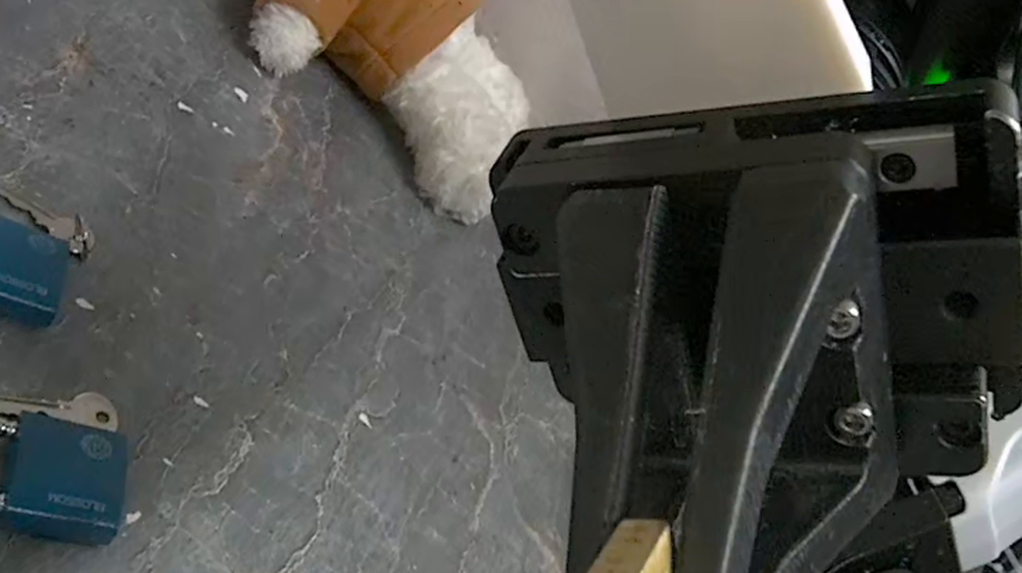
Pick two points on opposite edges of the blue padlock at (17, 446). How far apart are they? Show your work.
True size ≈ 4.0 cm
Endpoints: (12, 531), (21, 401)
Size in the image = √((21 - 12)² + (531 - 401)²) = 130 px
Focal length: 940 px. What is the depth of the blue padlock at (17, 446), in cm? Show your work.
Depth = focal length · true size / size in the image = 940 · 4.0 / 130 = 28.9 cm
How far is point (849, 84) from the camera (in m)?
0.174
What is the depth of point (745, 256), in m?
0.153
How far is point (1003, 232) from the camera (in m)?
0.166
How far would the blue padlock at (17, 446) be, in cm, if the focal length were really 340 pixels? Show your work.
Depth = focal length · true size / size in the image = 340 · 4.0 / 130 = 10.5 cm
